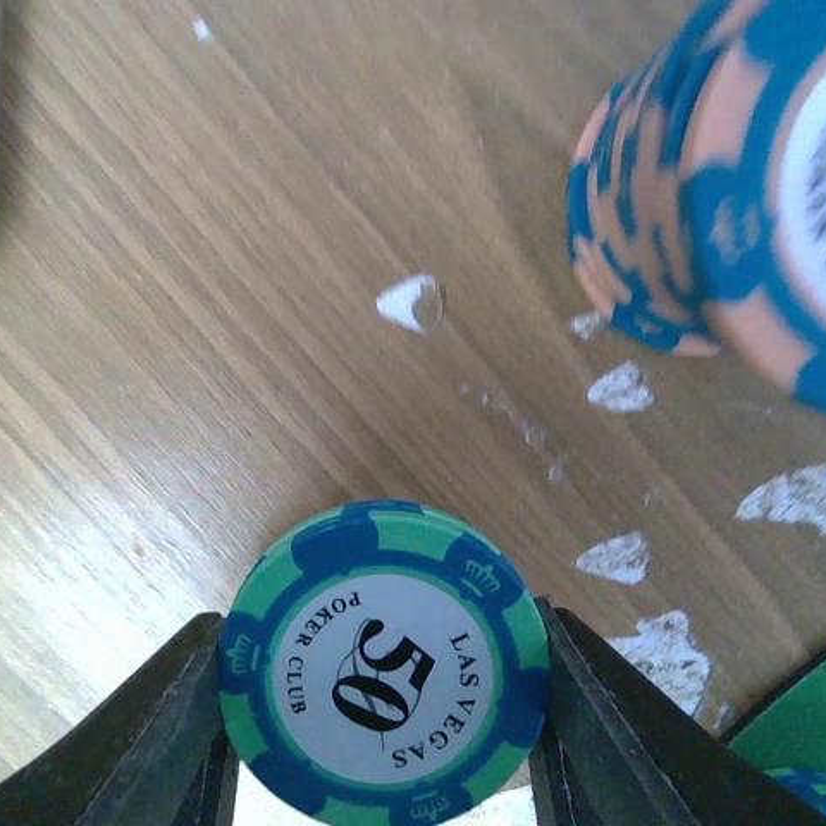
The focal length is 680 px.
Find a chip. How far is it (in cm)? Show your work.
Pixel: (386, 646)
Endpoints: (219, 663), (548, 663)
Size in pixels = 548 - 219 = 329 px
Actual size ≈ 3.9 cm
Distance = focal length × actual size / size in pixels = 680 × 3.9 / 329 = 8.1 cm
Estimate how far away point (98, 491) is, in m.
0.11
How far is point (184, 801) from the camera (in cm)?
7.8
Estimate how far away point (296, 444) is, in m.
0.10
